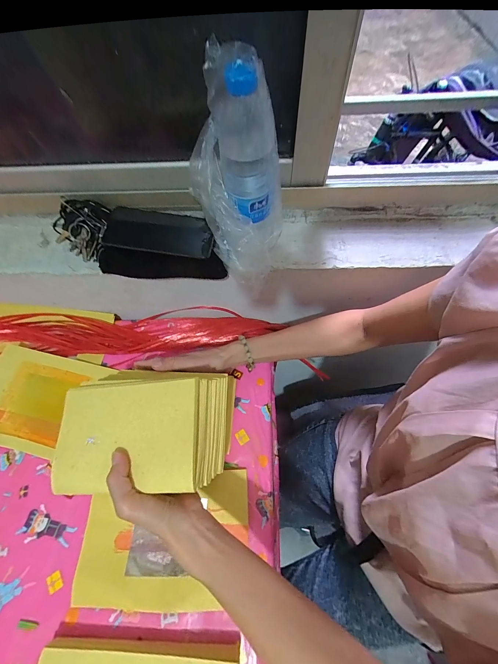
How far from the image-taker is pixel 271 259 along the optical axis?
1.422ft

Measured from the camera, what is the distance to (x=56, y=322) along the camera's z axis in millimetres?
530

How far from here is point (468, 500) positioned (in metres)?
0.198

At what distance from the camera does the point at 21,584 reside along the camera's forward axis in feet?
1.213

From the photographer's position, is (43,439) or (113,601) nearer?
(113,601)

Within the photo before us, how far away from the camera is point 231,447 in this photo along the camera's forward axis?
440 mm

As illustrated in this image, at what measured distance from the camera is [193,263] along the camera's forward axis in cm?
41.7

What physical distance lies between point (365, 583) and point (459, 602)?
0.358 m

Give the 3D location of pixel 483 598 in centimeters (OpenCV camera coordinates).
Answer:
(15.3, 17.4, 17.9)

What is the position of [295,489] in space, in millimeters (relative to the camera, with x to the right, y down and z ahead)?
(91, 309, 540)

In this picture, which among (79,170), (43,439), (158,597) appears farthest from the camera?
(43,439)

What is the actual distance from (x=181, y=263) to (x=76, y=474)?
298mm

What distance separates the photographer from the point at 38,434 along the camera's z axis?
46.1 cm

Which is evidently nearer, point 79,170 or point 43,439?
point 79,170

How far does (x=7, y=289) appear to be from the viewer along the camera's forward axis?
0.486 metres

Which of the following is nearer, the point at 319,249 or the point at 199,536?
the point at 199,536

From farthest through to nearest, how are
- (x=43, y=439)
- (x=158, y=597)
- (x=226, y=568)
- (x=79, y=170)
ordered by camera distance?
(x=43, y=439)
(x=79, y=170)
(x=158, y=597)
(x=226, y=568)

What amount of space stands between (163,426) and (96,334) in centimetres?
31.0

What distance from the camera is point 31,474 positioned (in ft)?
1.426

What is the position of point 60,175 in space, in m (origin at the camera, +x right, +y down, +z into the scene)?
(-0.285, -0.237, 0.416)

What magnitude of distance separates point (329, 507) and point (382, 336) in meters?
0.345

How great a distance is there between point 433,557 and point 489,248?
0.245m

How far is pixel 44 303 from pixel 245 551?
0.538m
